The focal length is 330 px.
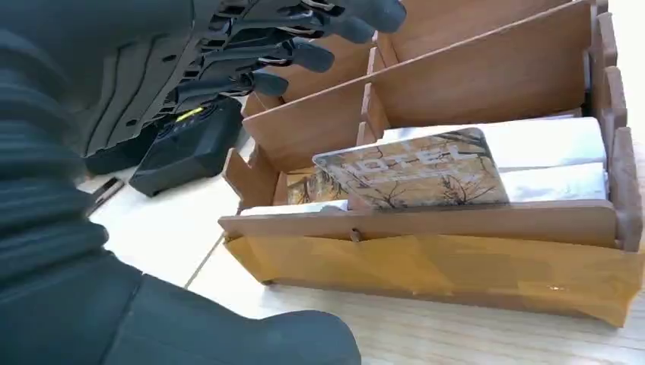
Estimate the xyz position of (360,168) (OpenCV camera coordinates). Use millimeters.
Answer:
(14, -6, 112)

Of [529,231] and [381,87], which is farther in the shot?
[381,87]

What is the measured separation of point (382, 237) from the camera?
0.499 feet

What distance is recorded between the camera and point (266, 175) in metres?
0.242

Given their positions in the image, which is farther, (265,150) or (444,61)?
(265,150)

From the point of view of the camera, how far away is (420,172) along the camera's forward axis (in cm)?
10.8

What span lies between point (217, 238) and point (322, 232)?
18.6cm

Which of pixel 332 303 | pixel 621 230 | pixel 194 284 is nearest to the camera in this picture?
pixel 621 230

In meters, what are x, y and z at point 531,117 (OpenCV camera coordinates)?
(0.108, -0.034, 0.168)

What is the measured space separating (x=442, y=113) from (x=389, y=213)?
0.240 ft

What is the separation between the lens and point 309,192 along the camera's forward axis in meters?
0.227

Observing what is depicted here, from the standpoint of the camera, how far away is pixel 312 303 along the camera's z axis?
20.7 cm

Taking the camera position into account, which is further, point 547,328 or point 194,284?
point 194,284

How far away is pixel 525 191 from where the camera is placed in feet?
0.434

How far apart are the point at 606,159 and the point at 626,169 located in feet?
0.082

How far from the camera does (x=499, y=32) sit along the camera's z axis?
0.146m

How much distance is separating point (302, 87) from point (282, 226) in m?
0.115

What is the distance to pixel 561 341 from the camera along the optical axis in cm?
13.4

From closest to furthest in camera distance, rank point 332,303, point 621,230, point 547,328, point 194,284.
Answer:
point 621,230 < point 547,328 < point 332,303 < point 194,284

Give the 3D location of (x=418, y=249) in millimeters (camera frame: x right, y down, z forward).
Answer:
(44, 29, 147)

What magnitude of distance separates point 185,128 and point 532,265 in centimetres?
48.4

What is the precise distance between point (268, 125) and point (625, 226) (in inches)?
7.31

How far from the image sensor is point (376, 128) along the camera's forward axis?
0.176 metres
